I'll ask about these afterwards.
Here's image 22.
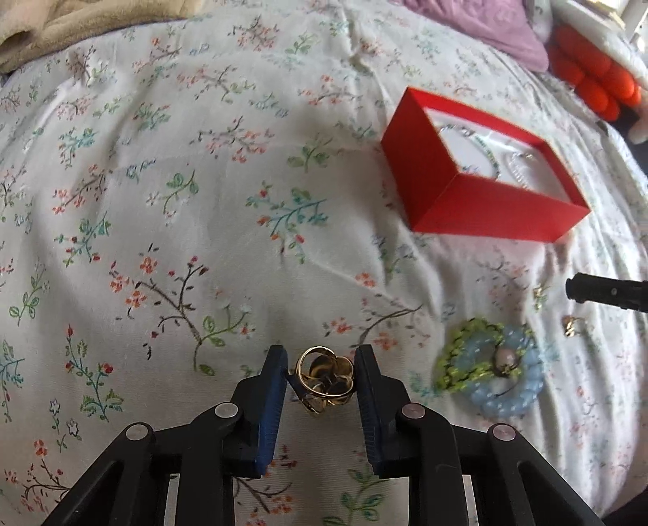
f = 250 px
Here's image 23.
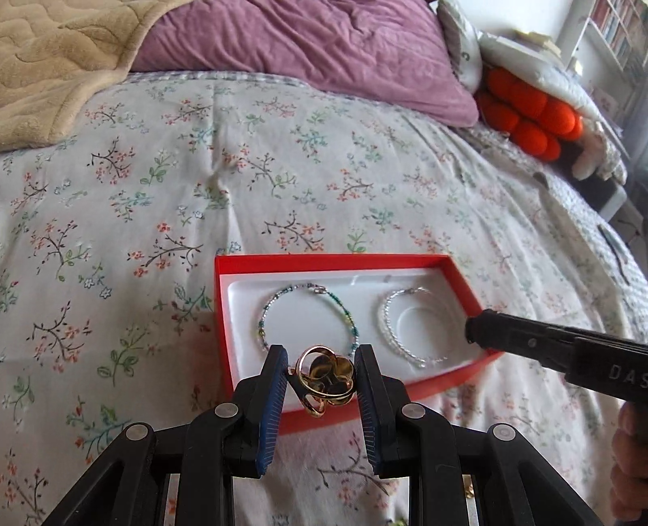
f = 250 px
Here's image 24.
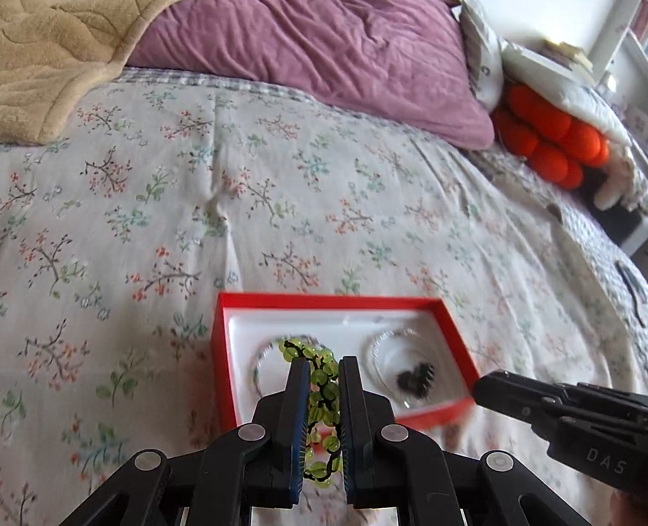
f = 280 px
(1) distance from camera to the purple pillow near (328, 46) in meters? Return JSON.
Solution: {"value_m": 0.524}
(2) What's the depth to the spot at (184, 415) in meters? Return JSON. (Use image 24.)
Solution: {"value_m": 0.177}
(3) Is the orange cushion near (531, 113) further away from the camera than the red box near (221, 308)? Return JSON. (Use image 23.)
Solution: {"value": true}
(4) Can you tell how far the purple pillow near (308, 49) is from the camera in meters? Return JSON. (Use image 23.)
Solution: {"value_m": 0.451}
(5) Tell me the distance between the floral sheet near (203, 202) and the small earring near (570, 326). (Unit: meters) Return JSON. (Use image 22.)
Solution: {"value_m": 0.301}
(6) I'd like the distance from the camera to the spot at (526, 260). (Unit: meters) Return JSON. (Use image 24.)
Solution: {"value_m": 0.460}
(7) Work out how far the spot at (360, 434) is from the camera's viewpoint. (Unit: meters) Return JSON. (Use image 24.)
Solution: {"value_m": 0.072}
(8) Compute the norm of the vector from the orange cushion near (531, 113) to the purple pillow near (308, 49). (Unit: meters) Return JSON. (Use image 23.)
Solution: {"value_m": 0.644}
